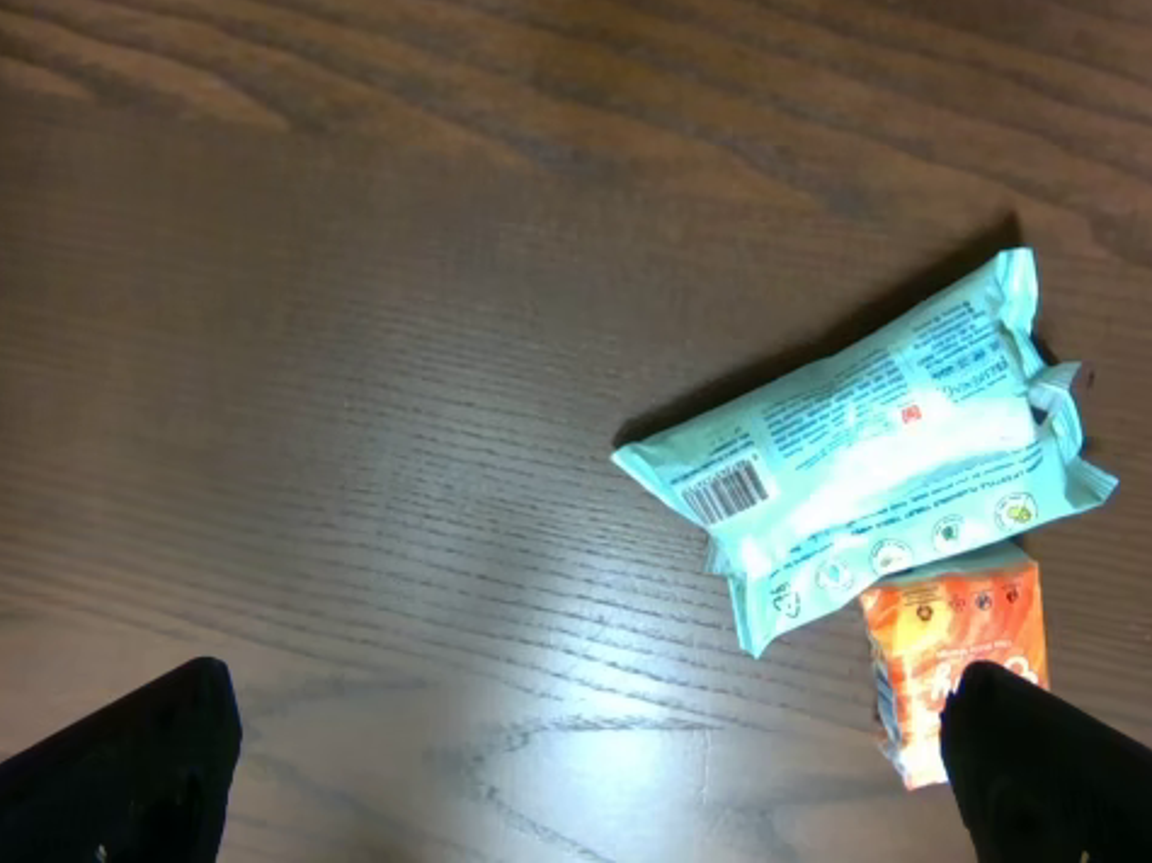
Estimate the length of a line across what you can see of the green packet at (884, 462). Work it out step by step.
Real span: about 12.2 cm
Endpoints: (708, 553), (1075, 365)
Span in pixels = sqrt((1075 - 708)^2 + (553 - 365)^2) = 412 px
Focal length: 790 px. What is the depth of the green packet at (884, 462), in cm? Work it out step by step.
Depth = focal length * real span / span in pixels = 790 * 12.2 / 412 = 23.4 cm
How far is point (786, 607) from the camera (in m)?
0.249
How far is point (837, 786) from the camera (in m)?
0.290
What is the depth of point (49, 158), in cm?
24.1
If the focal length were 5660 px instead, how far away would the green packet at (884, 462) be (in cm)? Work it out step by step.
Depth = focal length * real span / span in pixels = 5660 * 12.2 / 412 = 167.6 cm
